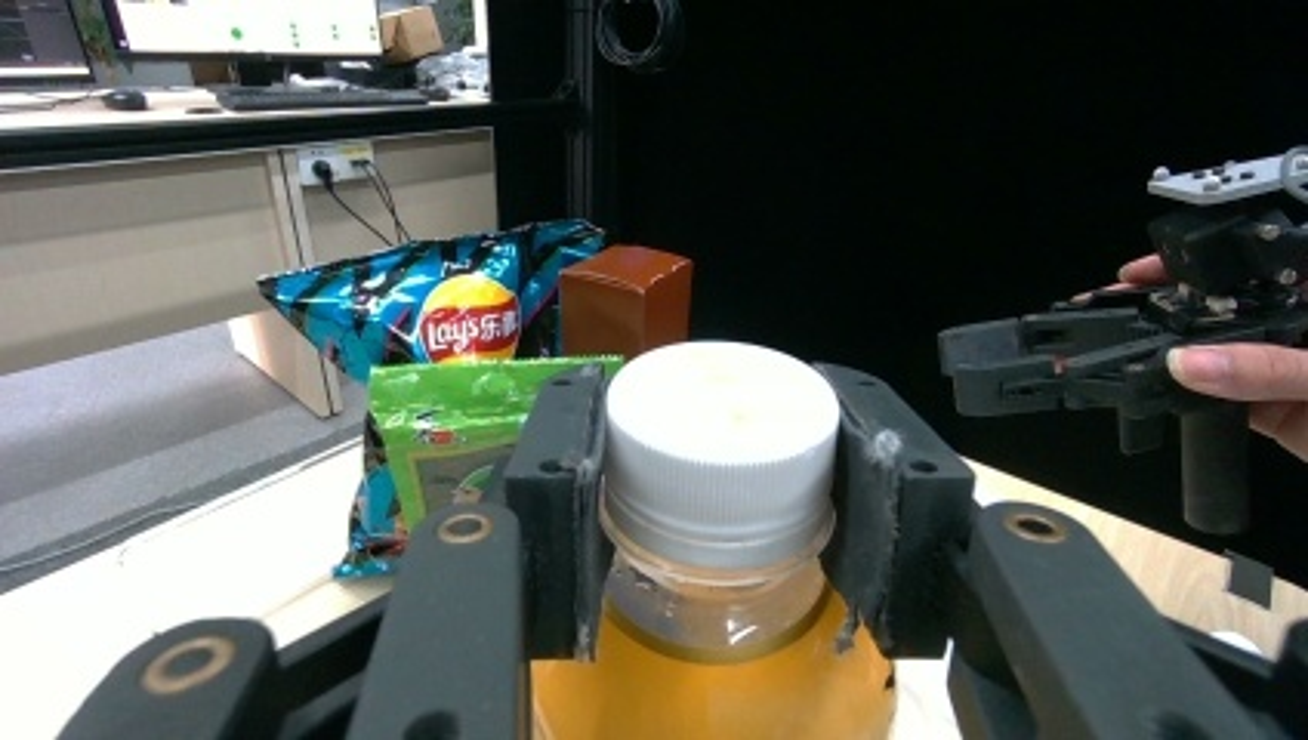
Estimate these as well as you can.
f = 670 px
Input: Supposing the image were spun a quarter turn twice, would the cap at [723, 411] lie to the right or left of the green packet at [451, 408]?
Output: left
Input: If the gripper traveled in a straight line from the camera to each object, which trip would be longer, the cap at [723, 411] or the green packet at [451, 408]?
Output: the green packet
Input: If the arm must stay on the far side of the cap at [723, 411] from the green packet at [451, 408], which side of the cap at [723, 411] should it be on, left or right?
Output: right
